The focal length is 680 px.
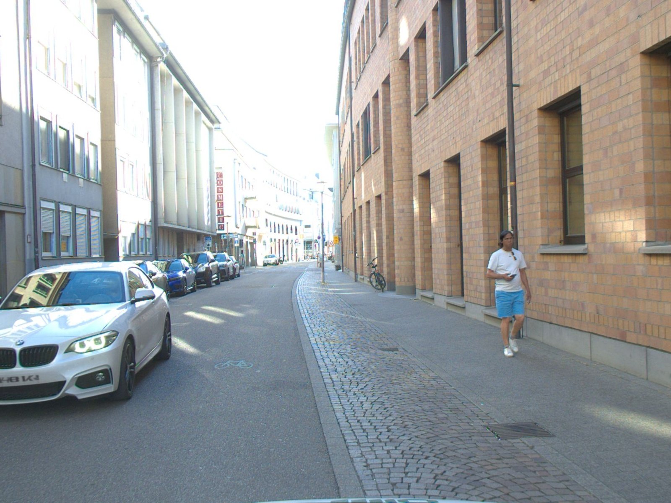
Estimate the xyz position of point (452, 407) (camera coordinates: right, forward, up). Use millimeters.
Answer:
(1189, 6882, -1510)

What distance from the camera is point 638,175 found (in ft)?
25.1

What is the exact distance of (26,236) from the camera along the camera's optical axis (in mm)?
19084

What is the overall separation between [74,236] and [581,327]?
18654mm

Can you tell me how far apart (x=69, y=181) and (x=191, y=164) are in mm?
24650

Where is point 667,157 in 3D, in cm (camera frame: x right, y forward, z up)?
(370, 747, 100)

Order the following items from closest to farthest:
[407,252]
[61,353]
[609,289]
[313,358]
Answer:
1. [61,353]
2. [609,289]
3. [313,358]
4. [407,252]

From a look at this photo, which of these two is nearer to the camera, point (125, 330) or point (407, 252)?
point (125, 330)

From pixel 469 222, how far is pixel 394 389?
735cm

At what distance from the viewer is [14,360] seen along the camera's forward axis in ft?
22.1

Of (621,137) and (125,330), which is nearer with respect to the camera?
(125,330)

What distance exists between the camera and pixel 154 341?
8.77 meters

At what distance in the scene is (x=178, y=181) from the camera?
4355 centimetres

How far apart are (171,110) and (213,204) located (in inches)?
697

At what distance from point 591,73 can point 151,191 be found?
29677mm

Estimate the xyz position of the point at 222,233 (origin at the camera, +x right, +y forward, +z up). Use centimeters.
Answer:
(-943, 5668, 141)

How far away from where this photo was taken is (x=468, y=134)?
14.3 meters

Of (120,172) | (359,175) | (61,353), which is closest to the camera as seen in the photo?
(61,353)

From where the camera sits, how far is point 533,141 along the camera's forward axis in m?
10.7

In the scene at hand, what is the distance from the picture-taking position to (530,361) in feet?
29.4

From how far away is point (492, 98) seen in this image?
1268cm

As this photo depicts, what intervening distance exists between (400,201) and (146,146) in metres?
17.6
